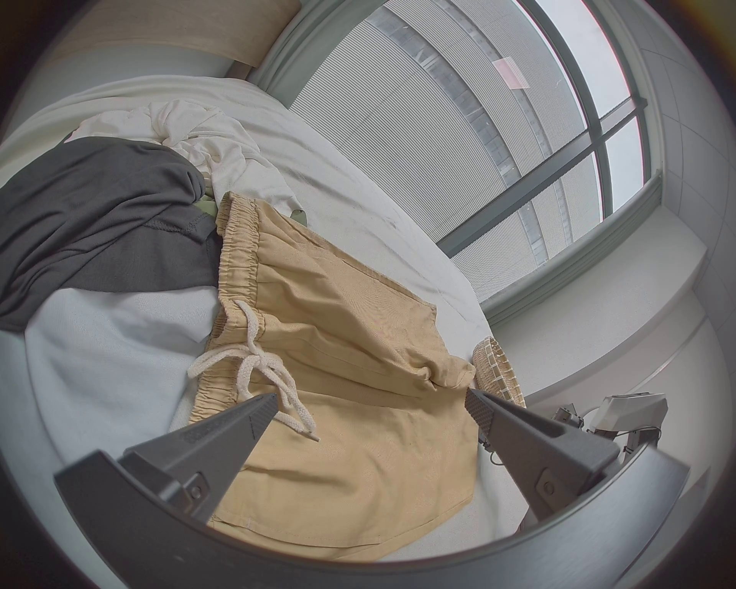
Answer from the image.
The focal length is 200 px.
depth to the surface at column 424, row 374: 225 mm
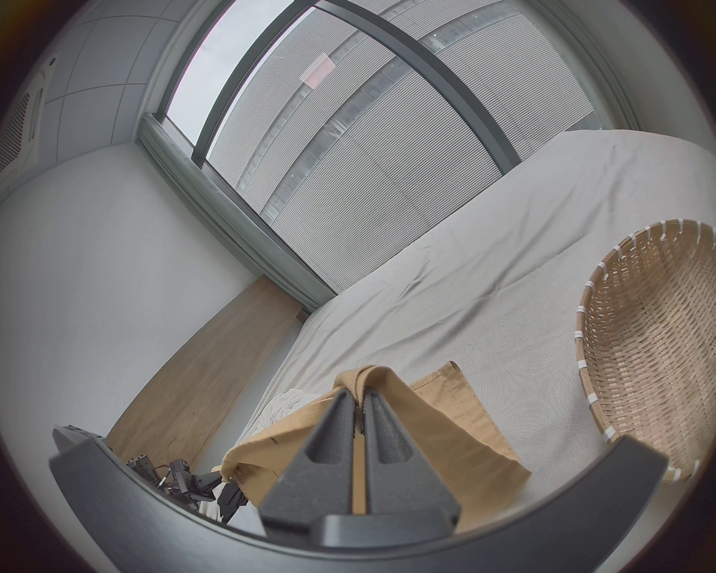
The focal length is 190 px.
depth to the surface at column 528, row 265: 303 mm
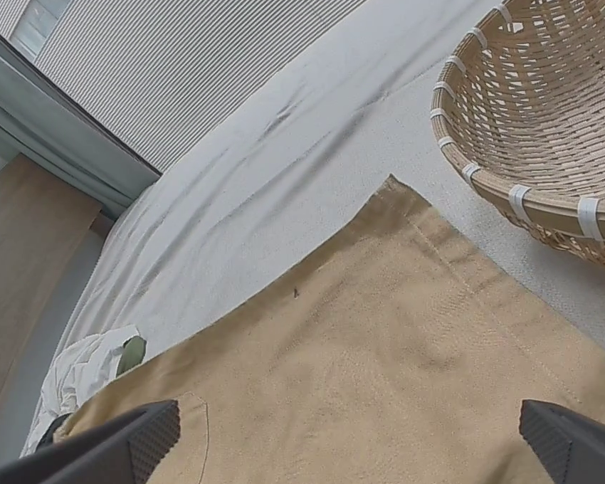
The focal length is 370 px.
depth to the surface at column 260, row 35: 1100 mm
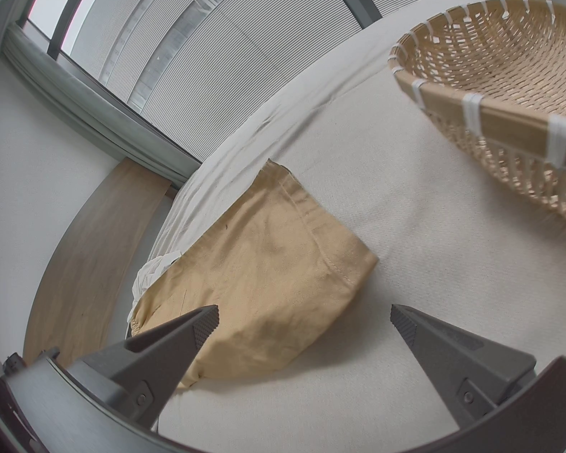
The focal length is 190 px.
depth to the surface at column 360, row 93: 241 mm
